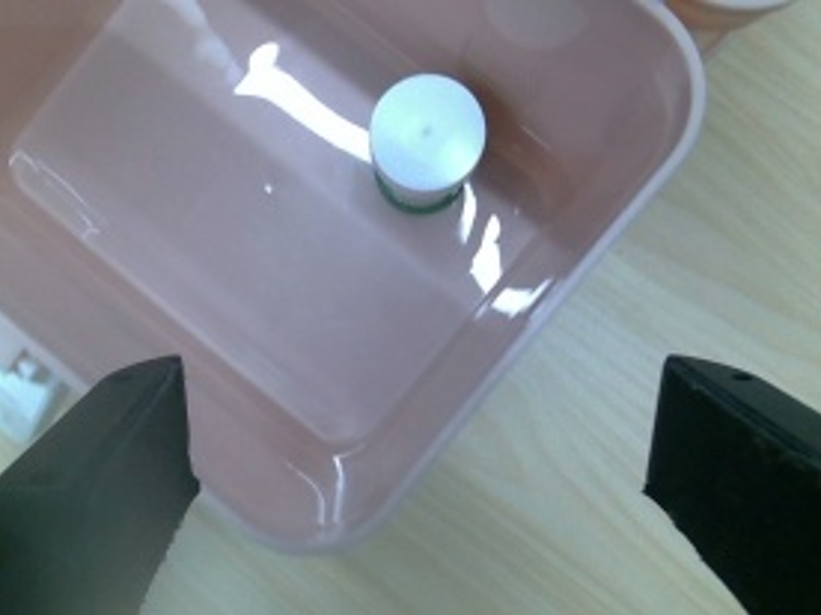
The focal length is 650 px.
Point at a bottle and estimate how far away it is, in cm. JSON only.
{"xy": [423, 138], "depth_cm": 22.1}
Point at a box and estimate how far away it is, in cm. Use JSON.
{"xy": [224, 319], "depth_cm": 28.1}
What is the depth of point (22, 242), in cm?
24.2
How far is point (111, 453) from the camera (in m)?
0.072
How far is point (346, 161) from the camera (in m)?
0.278
